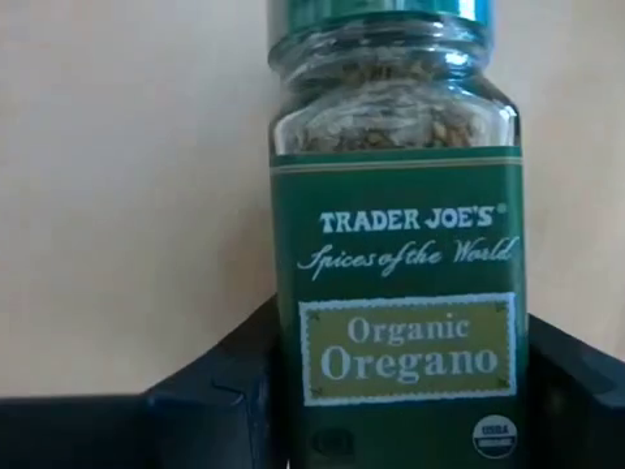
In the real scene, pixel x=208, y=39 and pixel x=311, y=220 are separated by 6.4cm, point to point.
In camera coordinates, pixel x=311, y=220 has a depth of 6.7cm.
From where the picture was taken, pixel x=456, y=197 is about 6.4cm away.
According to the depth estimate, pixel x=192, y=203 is 10.7cm from the camera.
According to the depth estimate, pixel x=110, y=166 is 10.7cm from the camera.
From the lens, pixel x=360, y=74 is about 7.0cm away.
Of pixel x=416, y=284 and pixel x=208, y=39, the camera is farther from pixel x=208, y=39.
